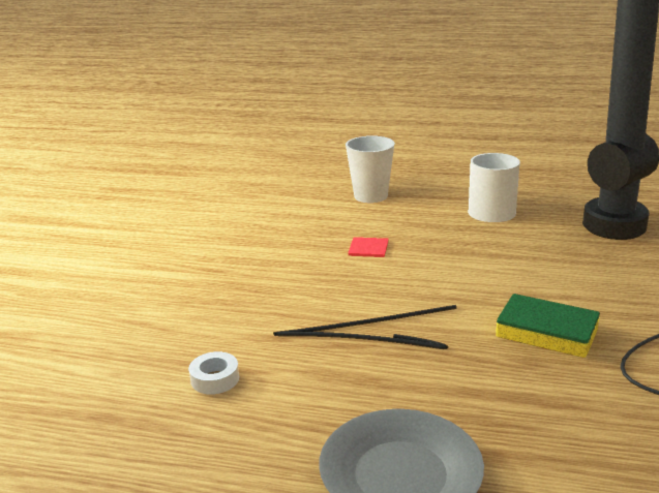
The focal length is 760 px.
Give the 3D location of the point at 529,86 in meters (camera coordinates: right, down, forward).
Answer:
(0.508, -0.408, 1.936)

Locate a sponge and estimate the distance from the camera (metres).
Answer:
(548, 325), 0.898 metres

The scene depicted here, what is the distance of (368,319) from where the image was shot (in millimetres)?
962

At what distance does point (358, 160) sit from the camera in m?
1.271

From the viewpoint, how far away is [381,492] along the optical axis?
69.9 centimetres

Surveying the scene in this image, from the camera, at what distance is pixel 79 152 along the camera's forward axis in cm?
161.3

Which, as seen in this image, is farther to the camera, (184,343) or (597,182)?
(597,182)

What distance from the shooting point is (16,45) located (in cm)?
268.0

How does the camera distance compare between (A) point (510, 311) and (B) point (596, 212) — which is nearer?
(A) point (510, 311)

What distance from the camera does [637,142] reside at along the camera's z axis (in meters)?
1.096

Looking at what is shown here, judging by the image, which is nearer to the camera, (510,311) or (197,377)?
(197,377)

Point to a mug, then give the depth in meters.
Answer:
(493,187), 1.193 meters

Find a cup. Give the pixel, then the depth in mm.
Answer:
[370,166], 1270 mm

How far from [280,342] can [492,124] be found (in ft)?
3.049

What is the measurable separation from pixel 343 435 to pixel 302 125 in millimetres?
1071

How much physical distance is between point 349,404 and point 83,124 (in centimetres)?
123.2

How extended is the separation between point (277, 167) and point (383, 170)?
278 millimetres

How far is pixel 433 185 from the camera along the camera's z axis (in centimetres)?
136.8

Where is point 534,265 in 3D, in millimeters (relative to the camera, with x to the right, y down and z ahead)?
(292, 27, 1086)

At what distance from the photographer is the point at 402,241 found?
1.171m
